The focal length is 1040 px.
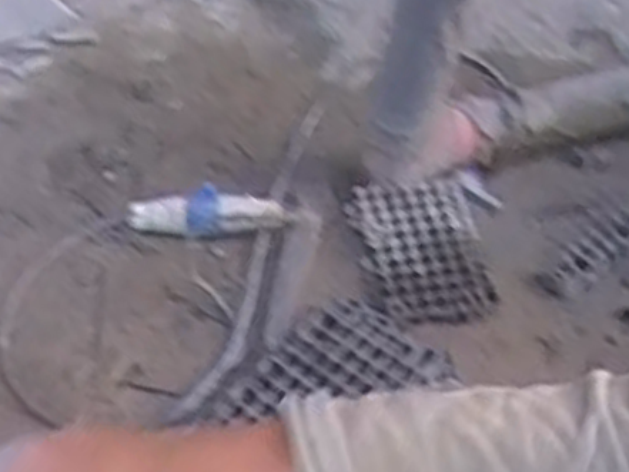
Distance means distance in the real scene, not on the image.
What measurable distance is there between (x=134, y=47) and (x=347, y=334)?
2.274 feet

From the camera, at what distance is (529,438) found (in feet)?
1.084

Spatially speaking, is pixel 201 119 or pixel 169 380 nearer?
pixel 169 380

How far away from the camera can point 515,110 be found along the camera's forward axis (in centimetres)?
148.0

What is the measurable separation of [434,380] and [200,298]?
0.318m

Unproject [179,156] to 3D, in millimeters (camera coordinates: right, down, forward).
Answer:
(-196, -116, 1493)

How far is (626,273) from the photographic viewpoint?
4.657 ft

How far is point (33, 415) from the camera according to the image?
1.208 metres

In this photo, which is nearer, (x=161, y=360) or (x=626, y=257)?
(x=161, y=360)

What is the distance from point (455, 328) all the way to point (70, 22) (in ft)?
2.655

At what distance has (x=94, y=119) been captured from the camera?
1542 mm

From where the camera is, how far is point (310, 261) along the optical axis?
1357 millimetres

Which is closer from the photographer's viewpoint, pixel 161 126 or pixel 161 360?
pixel 161 360

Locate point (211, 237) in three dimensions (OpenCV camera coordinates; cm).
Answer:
(-13.7, 0.2, 138.0)

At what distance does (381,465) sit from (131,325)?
1016 mm

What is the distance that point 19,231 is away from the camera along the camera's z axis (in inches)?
54.13

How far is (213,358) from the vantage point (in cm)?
128.2

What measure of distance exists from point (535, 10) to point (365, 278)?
71.1 cm

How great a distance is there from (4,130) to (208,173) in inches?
12.47

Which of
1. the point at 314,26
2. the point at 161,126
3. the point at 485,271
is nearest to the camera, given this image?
the point at 485,271

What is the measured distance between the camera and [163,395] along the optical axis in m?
1.255

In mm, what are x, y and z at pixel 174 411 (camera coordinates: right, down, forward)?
(-168, 210, 1242)

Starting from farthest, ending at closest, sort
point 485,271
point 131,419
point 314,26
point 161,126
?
point 314,26
point 161,126
point 485,271
point 131,419
